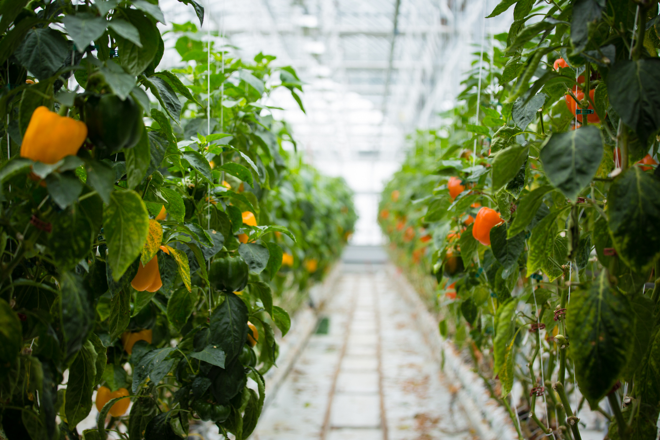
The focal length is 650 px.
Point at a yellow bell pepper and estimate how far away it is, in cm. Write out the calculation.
Pixel: (51, 136)
Opposite edges: (21, 144), (86, 129)
Size in pixels = sqrt((86 - 21)^2 + (144 - 129)^2) = 67 px
Actual size: about 7.9 cm
Depth = focal length * actual size / size in pixels = 650 * 7.9 / 67 = 76.6 cm
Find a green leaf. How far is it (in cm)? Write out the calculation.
Pixel: (599, 338)
Opposite edges: (597, 406), (603, 270)
Size in pixels = sqrt((603 - 597)^2 + (406 - 270)^2) = 136 px
Actual size: about 17.3 cm
Depth = focal length * actual size / size in pixels = 650 * 17.3 / 136 = 82.7 cm
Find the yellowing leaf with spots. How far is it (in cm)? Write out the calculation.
Pixel: (181, 265)
Opposite edges: (171, 246), (192, 290)
Size in pixels = sqrt((192 - 171)^2 + (290 - 246)^2) = 49 px
Actual size: about 8.1 cm
Depth = focal length * actual size / size in pixels = 650 * 8.1 / 49 = 107.4 cm
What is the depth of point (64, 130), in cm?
77.3
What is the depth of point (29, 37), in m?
0.85
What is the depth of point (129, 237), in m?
0.83
